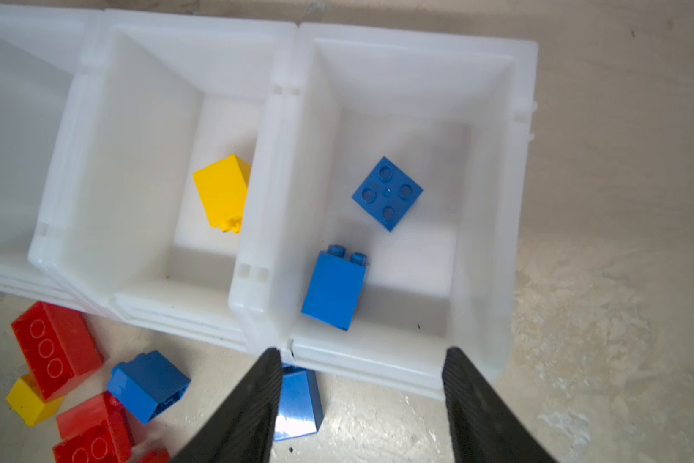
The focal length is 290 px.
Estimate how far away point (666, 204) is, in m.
0.192
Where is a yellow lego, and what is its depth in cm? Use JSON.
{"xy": [222, 180], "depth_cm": 19.5}
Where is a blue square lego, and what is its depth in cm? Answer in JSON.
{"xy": [388, 192], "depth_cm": 17.2}
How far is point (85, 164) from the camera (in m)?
0.163
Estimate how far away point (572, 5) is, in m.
0.214
